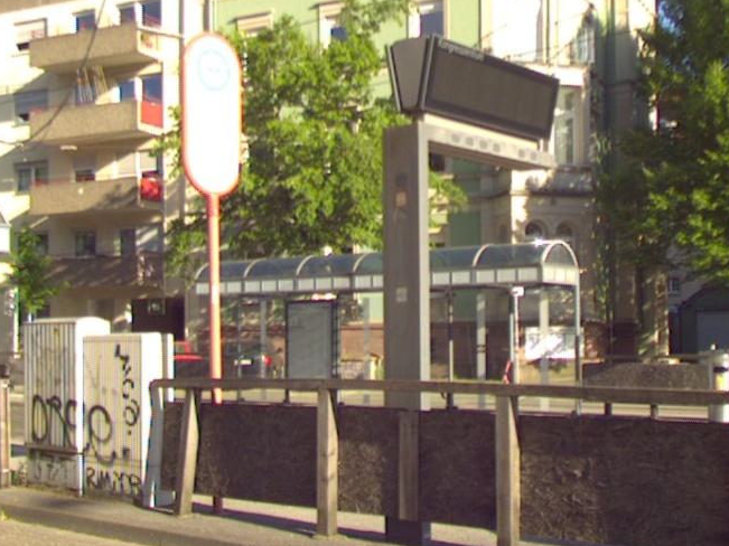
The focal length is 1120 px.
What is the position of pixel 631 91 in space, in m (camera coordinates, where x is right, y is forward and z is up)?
(9.33, 39.77, 6.16)

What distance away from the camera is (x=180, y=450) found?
8294 millimetres

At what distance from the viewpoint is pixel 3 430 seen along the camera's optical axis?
9.55m

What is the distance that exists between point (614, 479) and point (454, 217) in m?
30.5

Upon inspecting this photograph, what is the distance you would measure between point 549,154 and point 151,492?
3956 millimetres

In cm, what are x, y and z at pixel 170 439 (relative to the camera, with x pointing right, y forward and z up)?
(-151, 862, -126)

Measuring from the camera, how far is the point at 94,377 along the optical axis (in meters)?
9.02

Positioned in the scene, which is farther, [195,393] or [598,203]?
[598,203]

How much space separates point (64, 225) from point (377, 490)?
38334 millimetres

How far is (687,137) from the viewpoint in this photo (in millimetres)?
31543

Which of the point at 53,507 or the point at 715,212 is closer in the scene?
the point at 53,507

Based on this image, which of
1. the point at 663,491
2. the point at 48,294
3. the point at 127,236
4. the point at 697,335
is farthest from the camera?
the point at 697,335

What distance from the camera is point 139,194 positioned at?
40.3 m

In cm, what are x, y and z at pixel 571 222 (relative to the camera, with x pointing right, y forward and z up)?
(644, 3516, 154)

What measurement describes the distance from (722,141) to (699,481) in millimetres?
25232

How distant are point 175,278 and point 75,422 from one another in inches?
1269

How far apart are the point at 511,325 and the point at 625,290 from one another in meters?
21.1

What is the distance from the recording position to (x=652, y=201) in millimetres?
36837

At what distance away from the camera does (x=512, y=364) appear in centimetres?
2018

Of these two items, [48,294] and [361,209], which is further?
[48,294]

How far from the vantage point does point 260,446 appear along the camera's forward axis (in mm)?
7814

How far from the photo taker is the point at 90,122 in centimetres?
4124

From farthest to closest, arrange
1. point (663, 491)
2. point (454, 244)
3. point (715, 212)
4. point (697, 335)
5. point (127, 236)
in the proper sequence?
1. point (697, 335)
2. point (127, 236)
3. point (454, 244)
4. point (715, 212)
5. point (663, 491)
